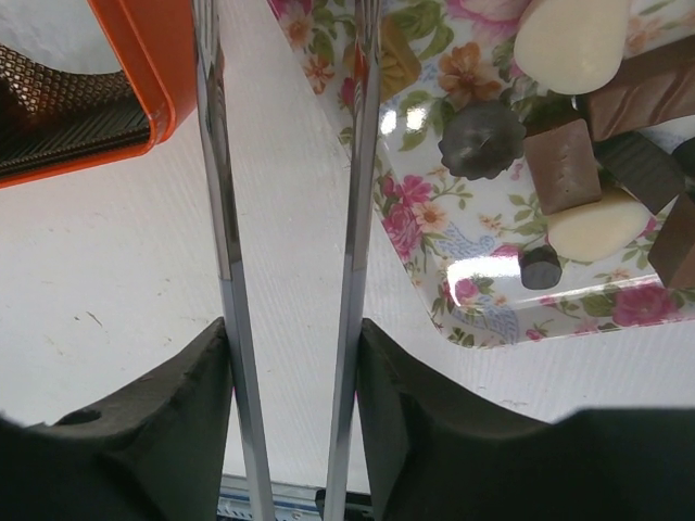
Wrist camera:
Going 0.1m along the direction the fingers point: short of the chocolate seen at (658, 91) still?
(1) Yes
(2) No

2

Along the approach direction, how far must the gripper still advance to reach the floral tray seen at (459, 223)?
(1) 0.048m
(2) 0.071m

2

Is the chocolate seen at (658, 91) leftward or rightward of the gripper?
(1) left
(2) right

2

To get my fingers lined up with the floral tray, which way and how far do I move sideways?
(1) 0.075m to the right
(2) 0.075m to the left

1

